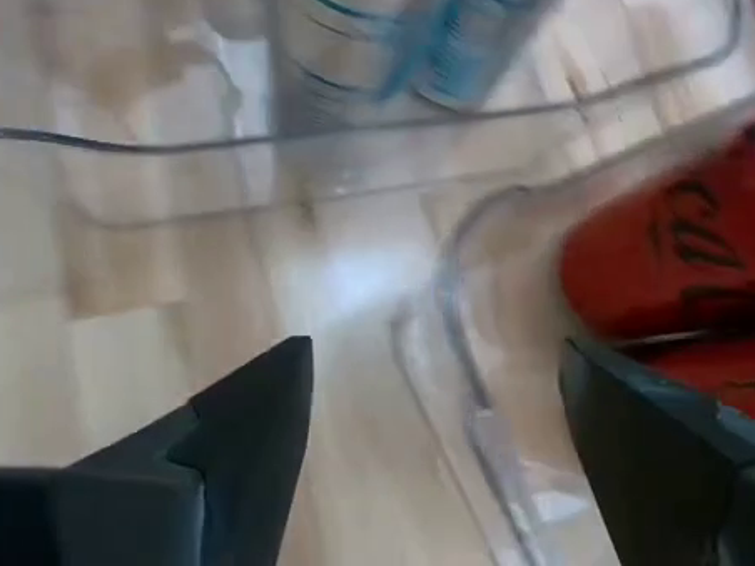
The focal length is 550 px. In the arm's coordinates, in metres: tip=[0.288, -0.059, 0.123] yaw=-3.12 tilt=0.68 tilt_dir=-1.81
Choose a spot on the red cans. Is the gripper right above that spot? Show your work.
Red cans: pixel (745, 249)
Spot straight below the gripper: (346, 397)
Offset right in the image ~ 0.107 m
Offset up in the image ~ 0.040 m
Image right, in the arm's axes = (cos(yaw), sin(yaw)) = (cos(-3.12), sin(-3.12)) = (-1.000, -0.022)
Image up, in the arm's axes = (-sin(yaw), cos(yaw)) = (0.022, -1.000)
Move = offset right * image right + offset up * image up = 0.107 * (-1.000, -0.022) + 0.040 * (0.022, -1.000) = (-0.106, -0.042) m
Target = tip + move = (0.288, -0.059) + (-0.106, -0.042) = (0.182, -0.101) m
Length of the move = sqrt((-0.106)**2 + (-0.042)**2) = 0.114 m
Lined up (within 0.02 m)? 0.114 >= 0.02, so no
